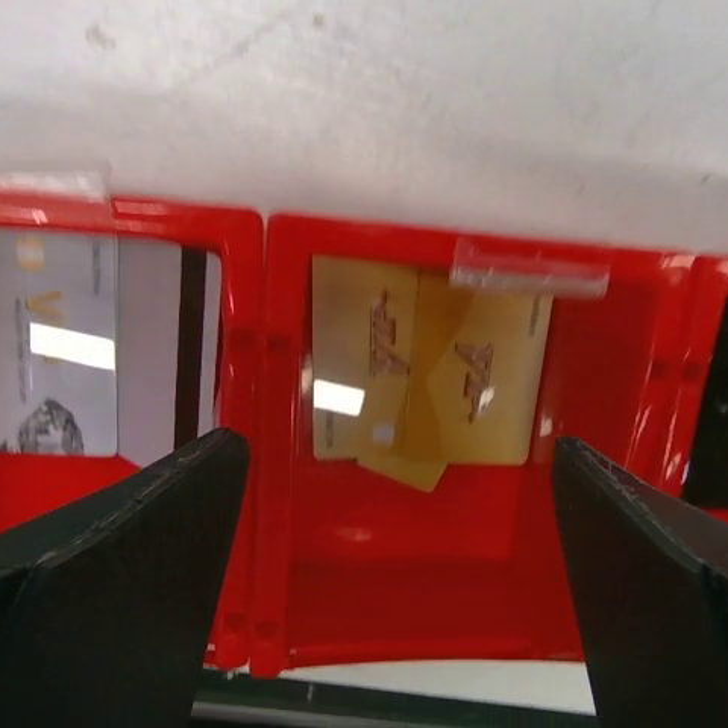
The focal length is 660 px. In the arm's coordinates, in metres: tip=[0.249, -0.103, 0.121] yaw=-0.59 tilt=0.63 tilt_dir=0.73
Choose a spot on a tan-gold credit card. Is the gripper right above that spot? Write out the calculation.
Tan-gold credit card: pixel (476, 329)
Spot straight below the gripper: (357, 338)
Offset right in the picture ≈ 0.047 m
Offset up in the picture ≈ 0.001 m
Picture right, in the arm's axes = (cos(yaw), sin(yaw)) = (cos(-0.59), sin(-0.59)) = (0.831, -0.556)
Picture up, in the arm's axes = (-sin(yaw), cos(yaw)) = (0.556, 0.831)
Move = offset right · picture right + offset up · picture up = 0.047 · (0.831, -0.556) + 0.001 · (0.556, 0.831) = (0.040, -0.025) m
Target = tip + move = (0.249, -0.103) + (0.040, -0.025) = (0.289, -0.128) m
Length of the move = √(0.040² + (-0.025)²) = 0.047 m
Lined up (within 0.02 m)? 0.047 ≥ 0.02, so no
